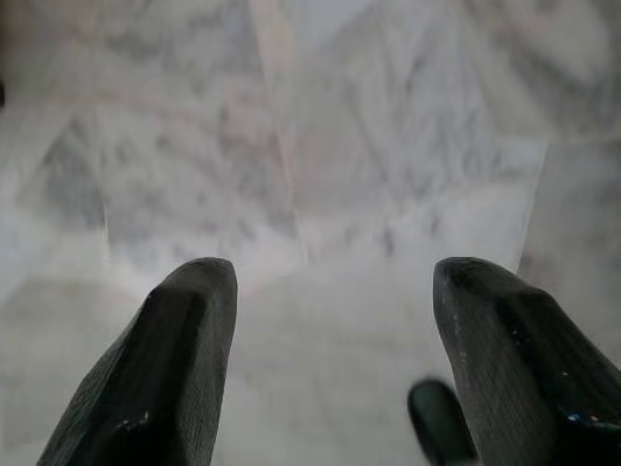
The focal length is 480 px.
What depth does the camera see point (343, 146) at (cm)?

73.8

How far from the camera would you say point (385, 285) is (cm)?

68.6

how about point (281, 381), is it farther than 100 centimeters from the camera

No

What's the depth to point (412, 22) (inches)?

30.6

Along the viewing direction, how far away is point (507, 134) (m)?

0.706

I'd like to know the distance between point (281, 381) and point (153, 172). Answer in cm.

40.9

